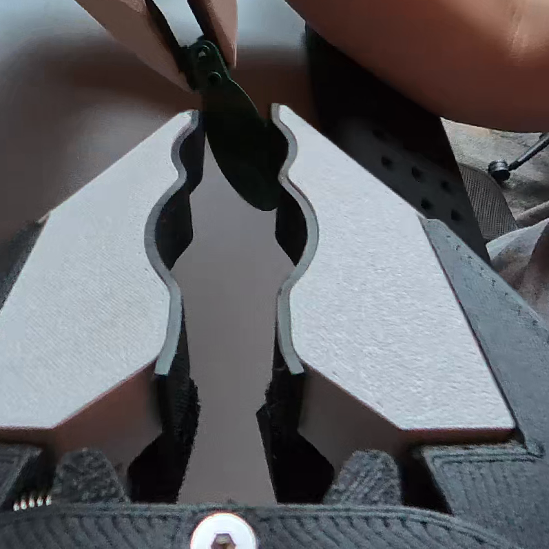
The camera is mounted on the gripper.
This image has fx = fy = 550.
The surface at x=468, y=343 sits 8 cm from the camera.
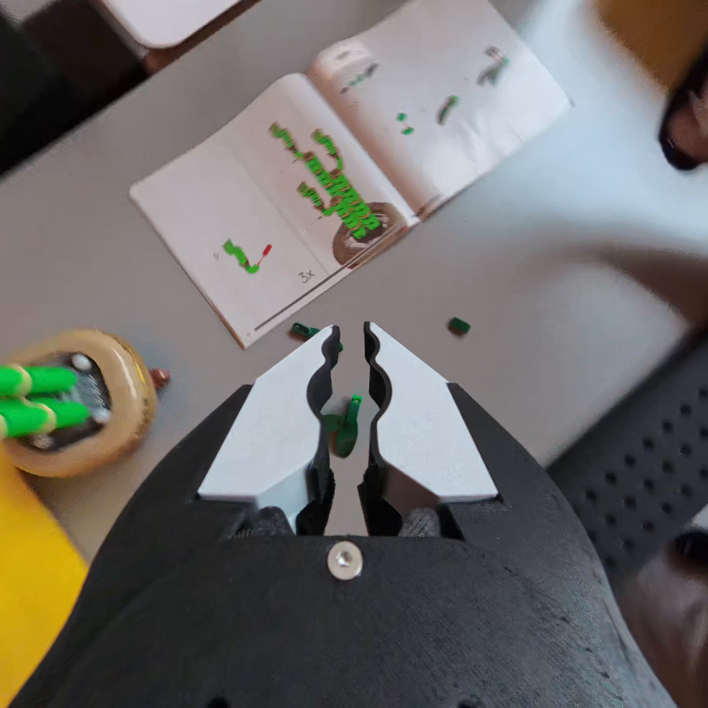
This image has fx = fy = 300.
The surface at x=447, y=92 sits 28 cm from the camera.
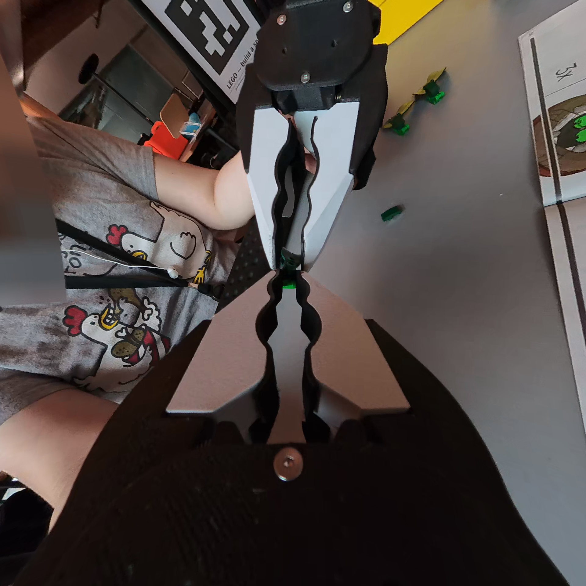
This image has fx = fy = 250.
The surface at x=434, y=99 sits 25 cm from the camera.
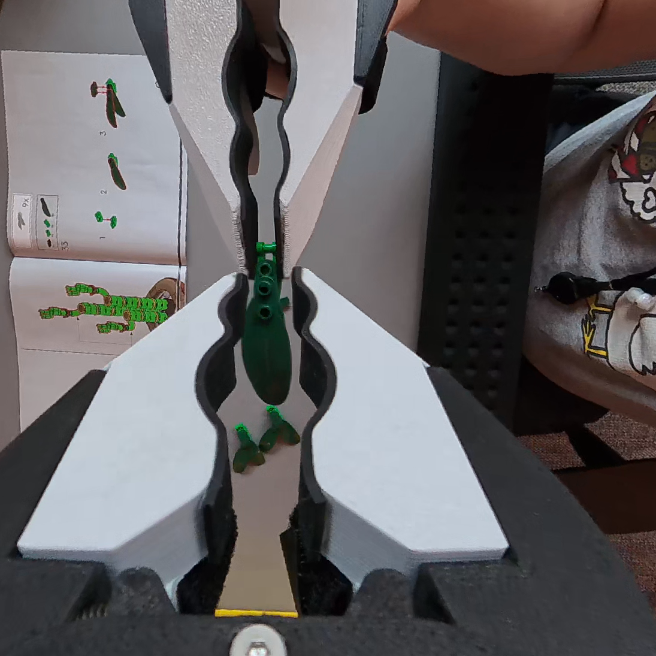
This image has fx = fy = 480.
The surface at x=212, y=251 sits 47 cm from the camera.
